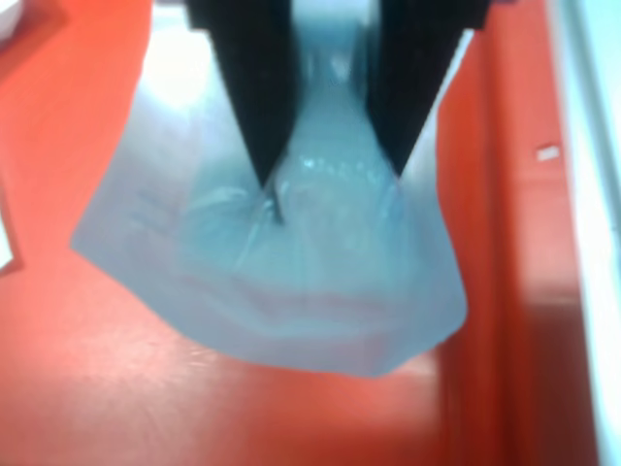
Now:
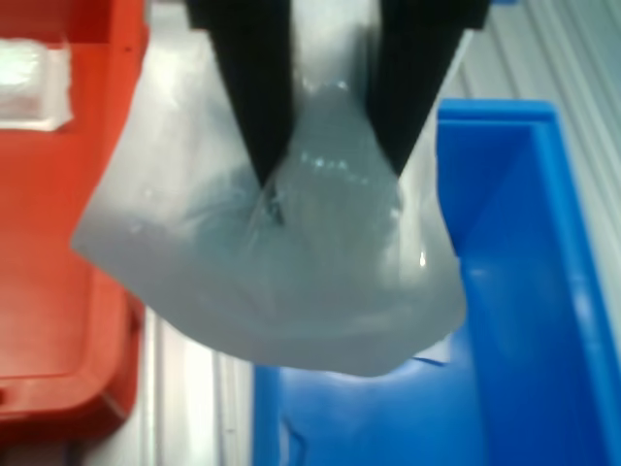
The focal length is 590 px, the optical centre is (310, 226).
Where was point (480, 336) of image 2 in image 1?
out of view
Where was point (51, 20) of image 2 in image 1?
out of view
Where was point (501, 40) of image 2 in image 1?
out of view
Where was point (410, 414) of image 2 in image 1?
out of view
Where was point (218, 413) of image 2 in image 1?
out of view
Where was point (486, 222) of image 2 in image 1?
out of view
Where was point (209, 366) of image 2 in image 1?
out of view
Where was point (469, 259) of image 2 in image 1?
out of view
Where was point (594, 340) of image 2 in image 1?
out of view
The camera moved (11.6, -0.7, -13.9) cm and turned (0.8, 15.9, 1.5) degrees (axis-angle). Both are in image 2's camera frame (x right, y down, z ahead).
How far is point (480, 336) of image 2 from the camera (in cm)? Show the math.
In image 1: out of view, so can't triangulate
Depth by eye ≈ 36.0 cm
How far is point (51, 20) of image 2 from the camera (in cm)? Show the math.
In image 1: out of view, so can't triangulate
Depth by eye ≈ 41.8 cm
